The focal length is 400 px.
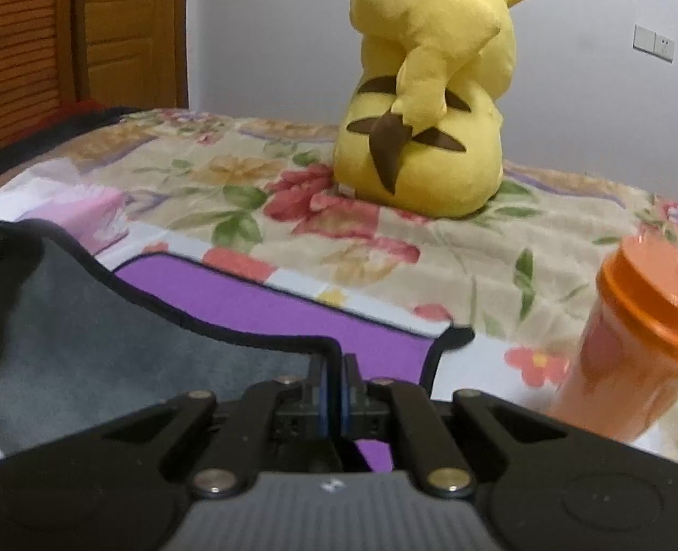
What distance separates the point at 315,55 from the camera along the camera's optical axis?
4.761ft

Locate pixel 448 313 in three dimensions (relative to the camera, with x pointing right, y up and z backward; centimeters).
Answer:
(10.0, -3.5, -35.5)

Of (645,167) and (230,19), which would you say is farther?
(230,19)

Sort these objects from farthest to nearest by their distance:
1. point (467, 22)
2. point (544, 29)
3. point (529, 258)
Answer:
point (544, 29) → point (529, 258) → point (467, 22)

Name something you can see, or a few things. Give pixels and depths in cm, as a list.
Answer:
- orange lidded cup [650,342]: 12.8 cm

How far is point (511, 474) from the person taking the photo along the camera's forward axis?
55 millimetres

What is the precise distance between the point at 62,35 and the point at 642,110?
69.87 inches

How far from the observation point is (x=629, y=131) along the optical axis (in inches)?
43.29

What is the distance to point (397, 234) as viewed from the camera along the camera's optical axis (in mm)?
474

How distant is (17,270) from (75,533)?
217mm

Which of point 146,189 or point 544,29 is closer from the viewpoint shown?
point 146,189

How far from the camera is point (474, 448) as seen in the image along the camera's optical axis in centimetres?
7.2

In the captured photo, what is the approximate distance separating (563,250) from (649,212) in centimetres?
31.7

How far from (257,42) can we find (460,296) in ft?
5.27

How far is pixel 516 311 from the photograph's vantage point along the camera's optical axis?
1.159 ft

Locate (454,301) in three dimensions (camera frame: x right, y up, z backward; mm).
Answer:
(109, -25, -366)

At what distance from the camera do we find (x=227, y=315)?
29.8 centimetres

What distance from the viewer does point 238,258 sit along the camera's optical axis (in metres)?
0.37
